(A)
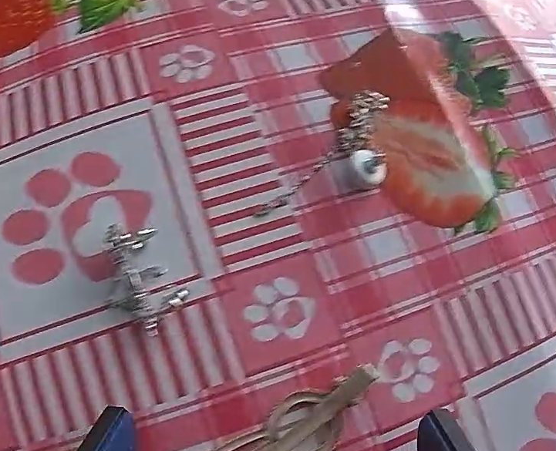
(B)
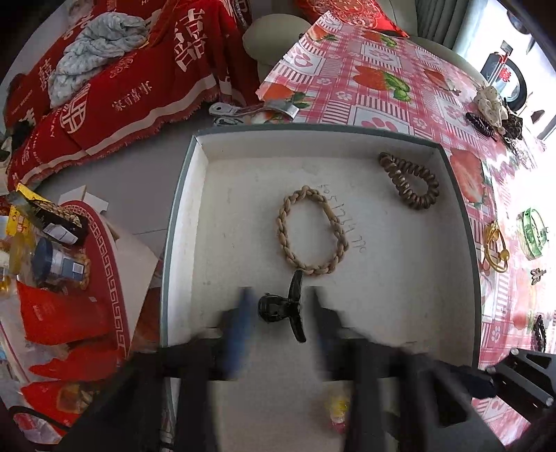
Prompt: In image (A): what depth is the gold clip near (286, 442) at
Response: 12.6 centimetres from the camera.

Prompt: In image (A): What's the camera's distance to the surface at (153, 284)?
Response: The surface at (153, 284) sits about 14.0 centimetres away.

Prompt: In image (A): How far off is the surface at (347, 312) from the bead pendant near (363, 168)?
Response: My estimate is 4.8 centimetres.

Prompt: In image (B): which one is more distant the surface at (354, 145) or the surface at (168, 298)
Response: The surface at (354, 145) lies farther out.

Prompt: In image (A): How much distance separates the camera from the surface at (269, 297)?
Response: 14.2 centimetres.

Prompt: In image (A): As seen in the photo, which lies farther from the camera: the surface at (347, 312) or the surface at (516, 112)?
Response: It would be the surface at (516, 112).

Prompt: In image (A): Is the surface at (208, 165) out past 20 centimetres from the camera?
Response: No.

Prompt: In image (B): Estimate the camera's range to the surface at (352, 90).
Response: I'd estimate 21.1 centimetres.

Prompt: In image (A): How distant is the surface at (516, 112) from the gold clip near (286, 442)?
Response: The distance is about 16.1 centimetres.

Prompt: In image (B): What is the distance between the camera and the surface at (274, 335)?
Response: The camera is 13.1 centimetres from the surface at (274, 335).

